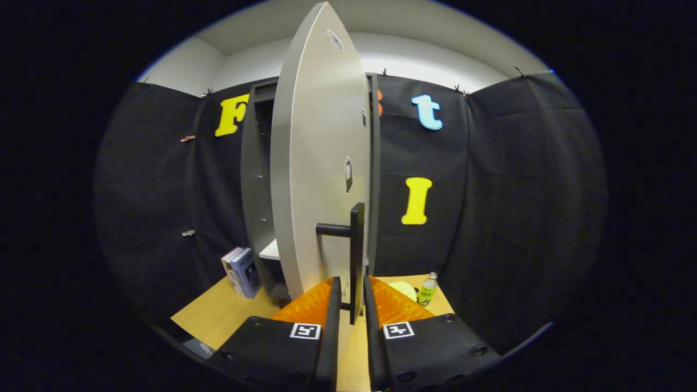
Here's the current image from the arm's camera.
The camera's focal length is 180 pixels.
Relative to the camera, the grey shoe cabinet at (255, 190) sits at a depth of 49.9 cm.
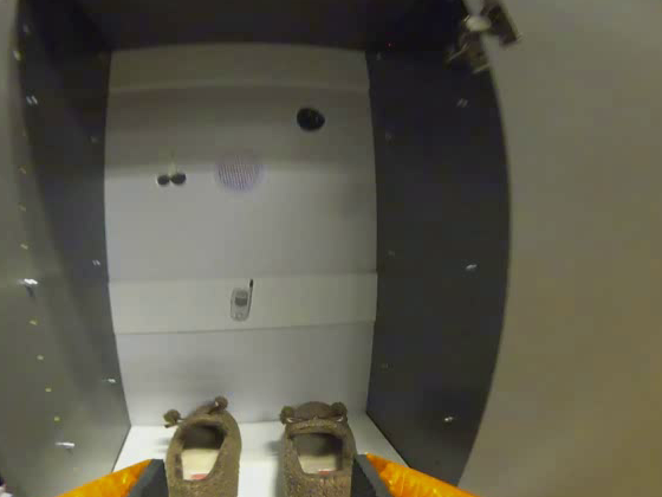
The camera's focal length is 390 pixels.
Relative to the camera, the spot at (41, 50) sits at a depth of 21.9 cm.
